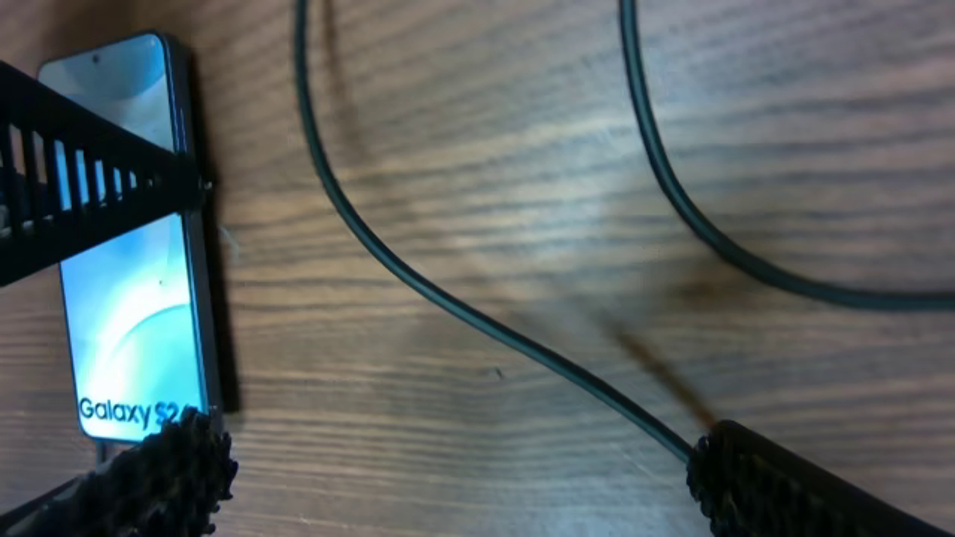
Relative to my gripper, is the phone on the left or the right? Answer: Left
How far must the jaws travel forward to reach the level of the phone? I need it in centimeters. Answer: 9.1 centimetres
